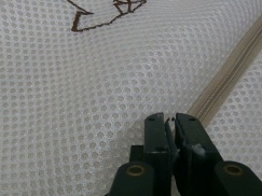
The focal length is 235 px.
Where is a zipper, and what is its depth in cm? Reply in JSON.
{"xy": [241, 62], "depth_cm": 14.2}
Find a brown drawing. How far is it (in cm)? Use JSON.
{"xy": [110, 12], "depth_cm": 16.6}
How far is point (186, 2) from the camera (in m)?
0.173
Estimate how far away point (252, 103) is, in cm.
12.7
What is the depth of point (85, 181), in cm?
9.7
